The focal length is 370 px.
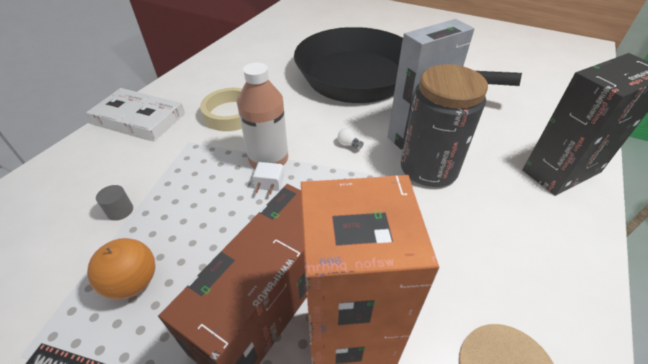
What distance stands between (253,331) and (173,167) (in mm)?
323

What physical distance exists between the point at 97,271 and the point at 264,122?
0.819 feet

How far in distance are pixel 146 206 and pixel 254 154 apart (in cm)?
16.0

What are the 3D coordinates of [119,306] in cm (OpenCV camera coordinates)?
(-22.1, 13.5, 39.9)

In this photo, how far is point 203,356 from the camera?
0.296 meters

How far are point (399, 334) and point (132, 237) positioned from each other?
0.355 metres

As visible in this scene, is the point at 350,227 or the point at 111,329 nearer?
the point at 350,227

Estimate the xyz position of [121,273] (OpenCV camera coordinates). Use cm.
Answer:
(-20.3, 9.2, 37.0)

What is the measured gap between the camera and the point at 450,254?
44.5 centimetres

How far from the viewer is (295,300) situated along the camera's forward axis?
1.231ft

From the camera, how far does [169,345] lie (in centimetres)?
37.1

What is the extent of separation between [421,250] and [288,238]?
0.542 feet

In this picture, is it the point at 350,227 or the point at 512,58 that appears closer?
the point at 350,227

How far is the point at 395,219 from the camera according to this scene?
0.225 m

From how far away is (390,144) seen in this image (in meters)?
0.587

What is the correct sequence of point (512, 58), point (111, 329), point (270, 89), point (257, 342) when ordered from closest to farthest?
point (257, 342)
point (111, 329)
point (270, 89)
point (512, 58)

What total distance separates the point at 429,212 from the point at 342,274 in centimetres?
31.8

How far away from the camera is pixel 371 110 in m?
0.649

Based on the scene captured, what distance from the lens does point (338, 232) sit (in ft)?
0.716

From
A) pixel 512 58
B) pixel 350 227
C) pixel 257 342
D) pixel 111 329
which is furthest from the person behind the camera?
pixel 512 58

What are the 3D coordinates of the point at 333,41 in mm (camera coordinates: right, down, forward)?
(21, -297, 780)

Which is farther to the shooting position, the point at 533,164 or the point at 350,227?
the point at 533,164

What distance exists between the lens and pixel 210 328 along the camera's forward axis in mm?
289
